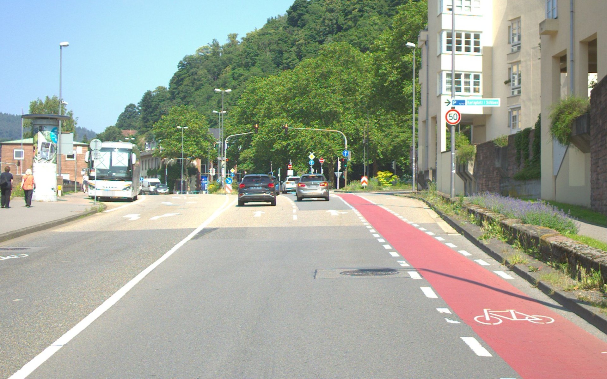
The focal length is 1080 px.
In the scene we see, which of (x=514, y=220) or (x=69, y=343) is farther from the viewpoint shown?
(x=514, y=220)

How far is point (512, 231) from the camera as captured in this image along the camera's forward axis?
20.4 metres

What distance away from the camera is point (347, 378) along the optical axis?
793 centimetres

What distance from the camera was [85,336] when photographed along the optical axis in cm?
1008

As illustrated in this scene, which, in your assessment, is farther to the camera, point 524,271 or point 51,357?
point 524,271

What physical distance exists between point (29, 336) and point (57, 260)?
9337mm

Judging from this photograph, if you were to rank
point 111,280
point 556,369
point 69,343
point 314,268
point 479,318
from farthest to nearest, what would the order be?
1. point 314,268
2. point 111,280
3. point 479,318
4. point 69,343
5. point 556,369

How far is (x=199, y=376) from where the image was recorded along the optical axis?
8.07 metres

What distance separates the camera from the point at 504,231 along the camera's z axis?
21086 millimetres

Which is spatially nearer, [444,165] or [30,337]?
[30,337]

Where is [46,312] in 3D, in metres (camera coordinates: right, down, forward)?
(-2.79, 1.39, 11.88)

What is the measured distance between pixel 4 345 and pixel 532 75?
59.4 metres

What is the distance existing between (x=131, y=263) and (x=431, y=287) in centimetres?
636

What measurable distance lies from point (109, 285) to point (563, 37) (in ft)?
104

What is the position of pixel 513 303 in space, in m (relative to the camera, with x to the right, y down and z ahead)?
(2.44, 1.34, 12.48)

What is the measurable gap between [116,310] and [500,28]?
207 feet

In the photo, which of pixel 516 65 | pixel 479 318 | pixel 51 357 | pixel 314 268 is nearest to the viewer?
pixel 51 357

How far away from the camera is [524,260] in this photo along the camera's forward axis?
15.6 meters

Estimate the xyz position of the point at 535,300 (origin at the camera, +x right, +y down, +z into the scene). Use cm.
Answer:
(274, 134, 1266)

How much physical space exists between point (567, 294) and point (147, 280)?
19.4ft

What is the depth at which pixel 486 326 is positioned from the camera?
10.8 m

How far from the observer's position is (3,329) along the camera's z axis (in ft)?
34.9

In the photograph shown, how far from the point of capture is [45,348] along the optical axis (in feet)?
30.9
